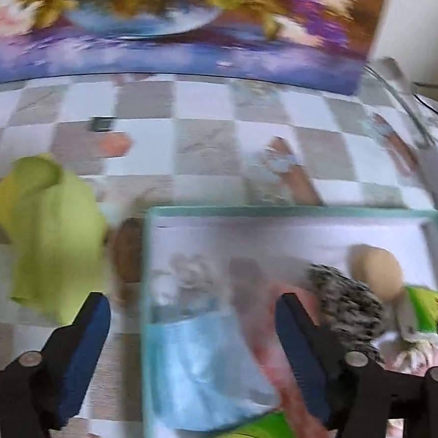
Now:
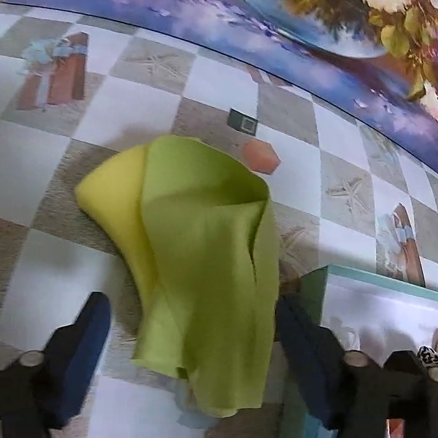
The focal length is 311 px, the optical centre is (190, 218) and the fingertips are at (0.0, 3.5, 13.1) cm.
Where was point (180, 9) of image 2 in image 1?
[48, 55]
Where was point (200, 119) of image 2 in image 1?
[68, 135]
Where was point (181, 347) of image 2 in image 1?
[33, 290]
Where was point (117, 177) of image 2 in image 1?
[2, 195]
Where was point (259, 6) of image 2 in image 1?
[99, 27]
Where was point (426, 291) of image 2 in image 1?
[314, 209]
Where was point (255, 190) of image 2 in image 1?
[59, 176]
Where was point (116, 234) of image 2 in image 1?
[6, 231]
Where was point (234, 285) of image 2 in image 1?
[42, 244]
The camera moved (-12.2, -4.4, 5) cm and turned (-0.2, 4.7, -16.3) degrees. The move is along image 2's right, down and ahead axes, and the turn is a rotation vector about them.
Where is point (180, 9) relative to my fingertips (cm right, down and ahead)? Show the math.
Match in image 1: (48, 55)
Lens distortion: too large to triangulate
Depth by eye ≈ 24.0 cm
Right of the camera ≈ -0.9 cm
Down from the camera ≈ -19.3 cm
Offset = (right, down, depth) − fingertips = (-0.9, -19.3, 24.0) − (0.0, 3.5, 13.1) = (-0.9, -22.8, 10.9) cm
Between the fingers? no
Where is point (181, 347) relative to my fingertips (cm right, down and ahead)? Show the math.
Match in image 1: (33, 290)
Lens distortion: too large to triangulate
Depth by eye ≈ 12.3 cm
Right of the camera ≈ -0.4 cm
Down from the camera ≈ 5.4 cm
Offset = (right, down, depth) − fingertips = (-0.4, 5.4, 12.3) − (0.0, 3.5, 13.1) = (-0.4, 1.9, -0.8) cm
Between the fingers? maybe
